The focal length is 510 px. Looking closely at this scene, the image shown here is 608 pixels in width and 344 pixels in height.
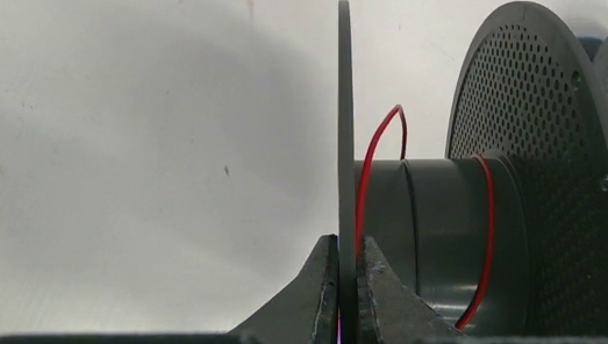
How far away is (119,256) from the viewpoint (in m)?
0.329

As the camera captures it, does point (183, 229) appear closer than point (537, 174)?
No

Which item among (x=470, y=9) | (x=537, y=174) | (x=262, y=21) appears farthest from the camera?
(x=470, y=9)

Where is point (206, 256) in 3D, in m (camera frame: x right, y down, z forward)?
(-0.065, 0.057, 0.349)

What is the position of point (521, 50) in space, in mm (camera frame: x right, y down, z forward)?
(77, -43, 172)

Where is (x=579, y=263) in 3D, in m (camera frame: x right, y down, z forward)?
(0.077, 0.026, 0.133)

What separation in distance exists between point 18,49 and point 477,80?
26.2 centimetres

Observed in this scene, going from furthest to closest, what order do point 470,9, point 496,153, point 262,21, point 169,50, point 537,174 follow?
1. point 470,9
2. point 262,21
3. point 169,50
4. point 496,153
5. point 537,174

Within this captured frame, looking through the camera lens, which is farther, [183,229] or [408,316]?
[183,229]

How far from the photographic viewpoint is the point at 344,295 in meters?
0.100

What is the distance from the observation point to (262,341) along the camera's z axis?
7.3 centimetres

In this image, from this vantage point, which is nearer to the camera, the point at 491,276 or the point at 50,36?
the point at 491,276

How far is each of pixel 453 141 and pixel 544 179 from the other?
0.078 metres

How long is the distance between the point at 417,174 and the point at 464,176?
0.017m

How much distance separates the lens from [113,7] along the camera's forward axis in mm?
332

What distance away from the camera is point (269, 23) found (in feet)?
1.216

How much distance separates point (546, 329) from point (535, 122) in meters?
0.067

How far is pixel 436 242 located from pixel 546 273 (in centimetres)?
3.6

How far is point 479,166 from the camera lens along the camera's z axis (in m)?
0.182

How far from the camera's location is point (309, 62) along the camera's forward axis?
0.382 metres

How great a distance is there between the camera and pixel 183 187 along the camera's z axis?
0.345 m

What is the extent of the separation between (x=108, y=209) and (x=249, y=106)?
0.375 ft

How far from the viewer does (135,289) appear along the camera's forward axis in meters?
0.331
